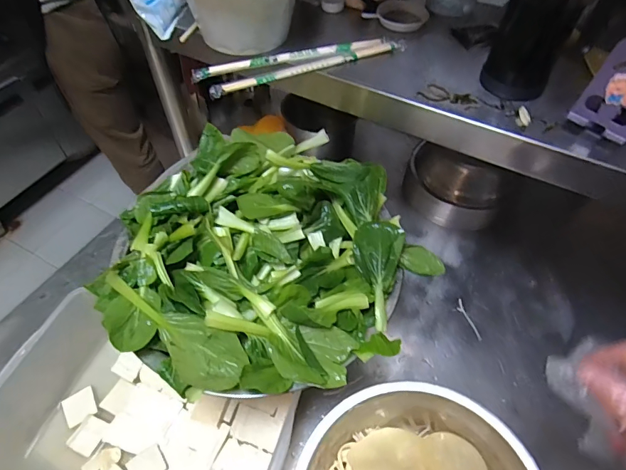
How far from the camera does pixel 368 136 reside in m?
0.84

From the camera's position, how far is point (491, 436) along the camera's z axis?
0.34 m

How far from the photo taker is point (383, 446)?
36.4cm

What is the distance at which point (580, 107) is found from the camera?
0.42m

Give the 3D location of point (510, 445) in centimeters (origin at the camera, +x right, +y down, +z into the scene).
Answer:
(15.8, 16.8, 33.2)

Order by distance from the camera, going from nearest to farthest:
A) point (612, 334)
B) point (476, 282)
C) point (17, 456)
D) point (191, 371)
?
1. point (191, 371)
2. point (17, 456)
3. point (476, 282)
4. point (612, 334)

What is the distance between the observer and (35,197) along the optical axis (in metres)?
1.72

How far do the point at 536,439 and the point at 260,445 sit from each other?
1.128ft

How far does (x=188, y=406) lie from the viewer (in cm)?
50.5

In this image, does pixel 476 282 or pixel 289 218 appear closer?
pixel 289 218

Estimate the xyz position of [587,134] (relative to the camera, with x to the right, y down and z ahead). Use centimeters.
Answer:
(28.5, -10.4, 43.0)

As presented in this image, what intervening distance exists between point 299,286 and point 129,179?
3.901ft

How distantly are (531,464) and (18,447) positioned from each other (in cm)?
54.0

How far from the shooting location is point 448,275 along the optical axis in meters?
0.67

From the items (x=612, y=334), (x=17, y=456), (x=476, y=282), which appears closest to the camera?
(x=17, y=456)

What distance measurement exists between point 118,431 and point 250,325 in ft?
0.87

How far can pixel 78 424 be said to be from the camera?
1.702 ft

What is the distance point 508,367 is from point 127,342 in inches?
19.25

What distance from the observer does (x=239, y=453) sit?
0.47 m

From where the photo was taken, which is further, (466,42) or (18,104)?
(18,104)

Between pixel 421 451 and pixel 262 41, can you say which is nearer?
pixel 421 451

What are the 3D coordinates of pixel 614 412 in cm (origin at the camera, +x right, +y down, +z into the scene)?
(20.1, 11.8, 27.6)

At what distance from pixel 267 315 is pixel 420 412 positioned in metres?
0.18
